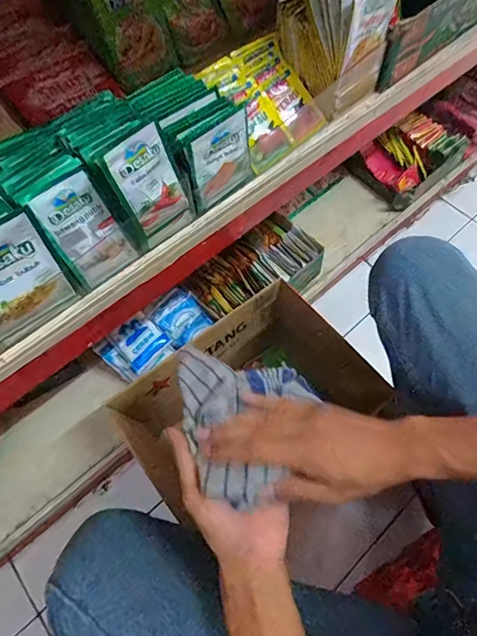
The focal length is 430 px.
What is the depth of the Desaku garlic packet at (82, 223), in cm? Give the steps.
Edge pixels: (46, 174), (112, 276)
True size ~ 11.4 cm
Size in the image = sqrt((112 - 46)**2 + (276 - 174)**2) = 121 px
Distance = focal length * true size / size in the image = 430 * 11.4 / 121 = 40.5 cm
